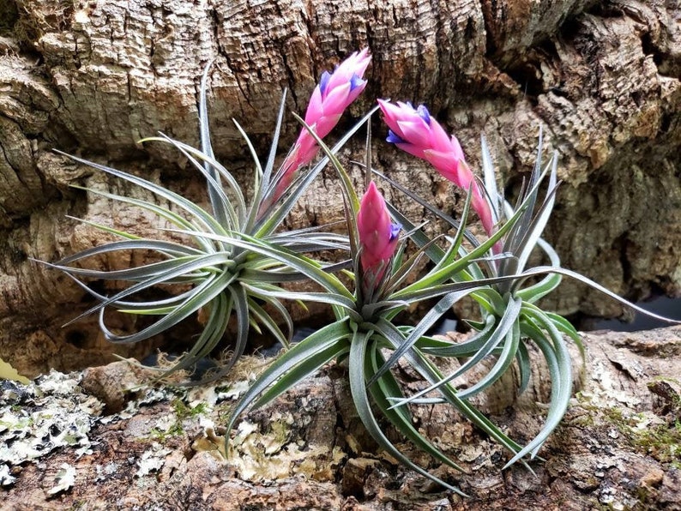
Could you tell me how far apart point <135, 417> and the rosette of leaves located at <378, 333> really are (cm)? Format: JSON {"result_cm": 12.6}
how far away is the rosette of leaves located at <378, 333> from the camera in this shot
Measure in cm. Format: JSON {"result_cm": 30.9}
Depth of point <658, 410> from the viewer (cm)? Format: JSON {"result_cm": 34.2}
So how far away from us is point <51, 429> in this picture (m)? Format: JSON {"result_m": 0.322}
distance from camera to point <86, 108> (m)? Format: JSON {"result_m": 0.407}
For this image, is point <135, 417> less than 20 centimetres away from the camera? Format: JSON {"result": false}
